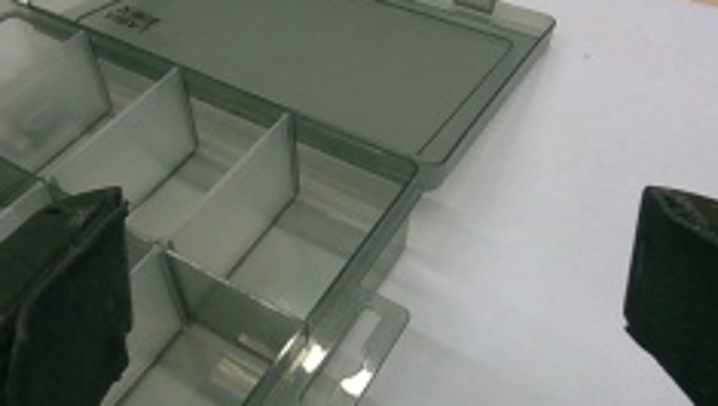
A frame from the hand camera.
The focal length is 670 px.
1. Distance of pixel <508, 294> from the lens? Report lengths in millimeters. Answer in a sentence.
In camera coordinates, pixel <508, 294> has a depth of 223 mm.
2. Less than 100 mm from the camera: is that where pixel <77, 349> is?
Yes
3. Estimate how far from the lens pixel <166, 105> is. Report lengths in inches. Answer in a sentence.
The distance from the camera to pixel <166, 105> is 9.3 in.
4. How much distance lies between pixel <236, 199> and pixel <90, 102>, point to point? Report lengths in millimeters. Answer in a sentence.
The 3D distance between pixel <236, 199> and pixel <90, 102> comes to 100 mm.
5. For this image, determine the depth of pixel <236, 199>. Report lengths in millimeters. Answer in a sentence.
The z-distance from the camera to pixel <236, 199> is 210 mm.
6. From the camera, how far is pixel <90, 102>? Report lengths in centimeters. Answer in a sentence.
In this image, the depth of pixel <90, 102> is roughly 26.6 cm.
